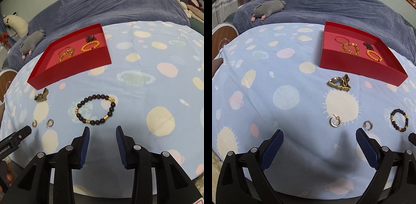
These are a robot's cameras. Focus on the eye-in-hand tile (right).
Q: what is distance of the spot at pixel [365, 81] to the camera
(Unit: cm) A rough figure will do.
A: around 19 cm
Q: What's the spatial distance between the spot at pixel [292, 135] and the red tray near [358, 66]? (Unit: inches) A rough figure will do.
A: around 7 in
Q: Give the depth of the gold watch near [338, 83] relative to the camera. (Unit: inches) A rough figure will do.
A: around 7 in
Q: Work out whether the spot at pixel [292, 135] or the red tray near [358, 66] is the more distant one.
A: the red tray near [358, 66]
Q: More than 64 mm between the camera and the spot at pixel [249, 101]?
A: yes
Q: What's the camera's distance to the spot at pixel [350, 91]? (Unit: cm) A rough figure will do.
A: around 17 cm
